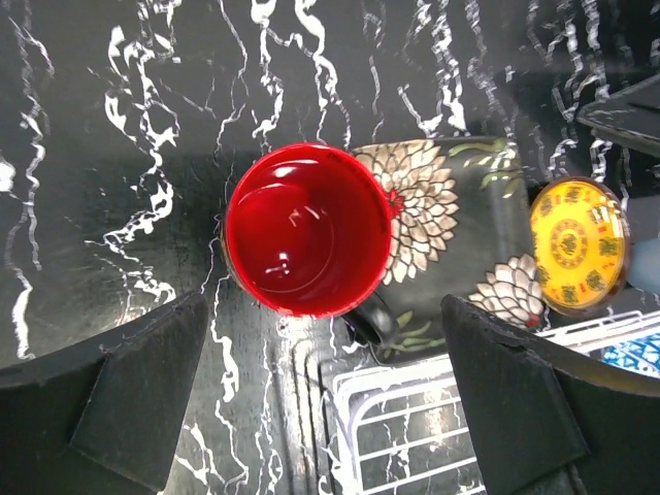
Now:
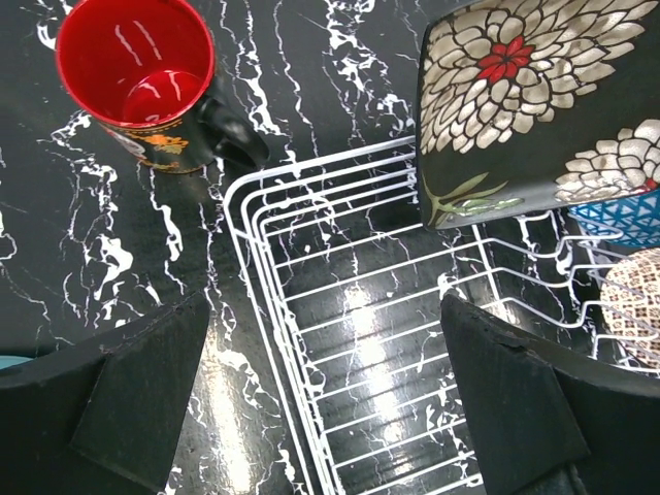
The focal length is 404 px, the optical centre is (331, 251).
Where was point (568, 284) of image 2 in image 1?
hidden
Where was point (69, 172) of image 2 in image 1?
[119, 286]
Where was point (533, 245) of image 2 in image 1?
hidden
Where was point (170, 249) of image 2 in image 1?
[225, 387]
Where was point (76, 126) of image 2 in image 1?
[136, 230]
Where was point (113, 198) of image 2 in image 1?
hidden
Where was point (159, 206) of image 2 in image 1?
[219, 338]
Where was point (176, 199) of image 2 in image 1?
[240, 331]
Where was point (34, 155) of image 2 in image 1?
[79, 259]
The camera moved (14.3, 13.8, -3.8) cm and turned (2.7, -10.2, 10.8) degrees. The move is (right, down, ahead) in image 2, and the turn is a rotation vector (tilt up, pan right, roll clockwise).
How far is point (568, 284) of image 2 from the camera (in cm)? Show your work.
Match in image 1: hidden, so can't triangulate
Depth by eye ≈ 41.2 cm
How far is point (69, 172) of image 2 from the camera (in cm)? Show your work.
Match in image 1: (119, 286)
Lens distortion: small
With the camera's turn undone = (119, 286) rotated by (-2.7, 10.2, -10.8) degrees = (213, 332)
Disparity in y = 332 − 172 = 160 px
Pixels from centre = 332 − 251 = 81 px
Depth = (focal length × move down − pixels from centre × move ahead) / disparity = (404 × 13.8 − 81 × (-3.8)) / 160 = (5575.2 − (-307.8)) / 160 = 5883 / 160 = 36.8 cm
